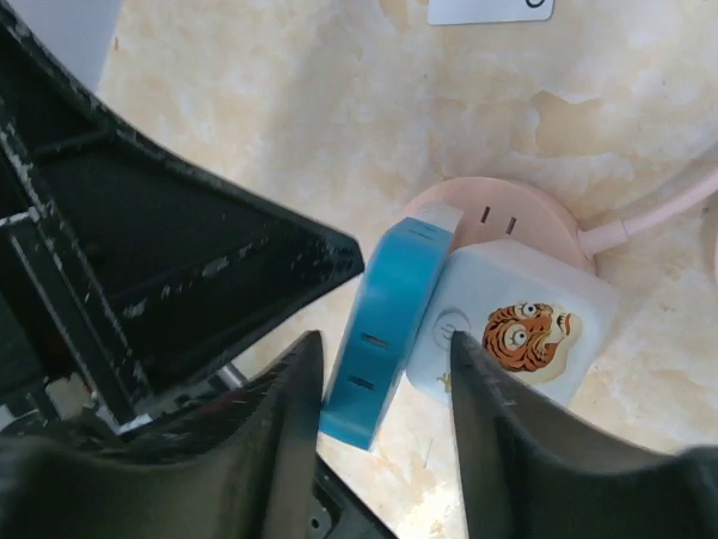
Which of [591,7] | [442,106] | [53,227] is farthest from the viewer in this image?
[442,106]

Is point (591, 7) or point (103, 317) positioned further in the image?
point (591, 7)

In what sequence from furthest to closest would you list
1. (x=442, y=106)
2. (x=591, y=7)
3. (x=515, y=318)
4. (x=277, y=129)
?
(x=277, y=129), (x=442, y=106), (x=591, y=7), (x=515, y=318)

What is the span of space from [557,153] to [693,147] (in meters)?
0.06

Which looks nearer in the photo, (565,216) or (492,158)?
(565,216)

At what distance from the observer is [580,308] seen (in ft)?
0.53

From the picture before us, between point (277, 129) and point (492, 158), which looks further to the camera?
point (277, 129)

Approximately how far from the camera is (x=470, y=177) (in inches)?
9.19

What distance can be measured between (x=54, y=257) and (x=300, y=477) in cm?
6.7

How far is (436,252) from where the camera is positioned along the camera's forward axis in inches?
5.38

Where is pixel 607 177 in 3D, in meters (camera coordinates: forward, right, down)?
(0.222, 0.111, -0.041)

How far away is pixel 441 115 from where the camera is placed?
10.30 inches

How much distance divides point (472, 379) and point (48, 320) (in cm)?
9.7

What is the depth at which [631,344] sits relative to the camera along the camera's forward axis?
0.733 feet

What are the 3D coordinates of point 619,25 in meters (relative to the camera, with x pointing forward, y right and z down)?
(0.212, 0.112, -0.105)

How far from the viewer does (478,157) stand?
25.3 cm

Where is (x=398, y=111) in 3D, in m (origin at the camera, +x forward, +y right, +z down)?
(0.275, 0.022, -0.084)

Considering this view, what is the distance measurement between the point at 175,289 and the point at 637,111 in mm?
197

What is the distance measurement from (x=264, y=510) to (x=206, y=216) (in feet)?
0.28

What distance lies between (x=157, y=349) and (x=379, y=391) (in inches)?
2.28

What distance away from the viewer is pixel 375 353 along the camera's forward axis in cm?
13.5

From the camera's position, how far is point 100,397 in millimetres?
119

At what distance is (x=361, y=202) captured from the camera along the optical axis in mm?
294
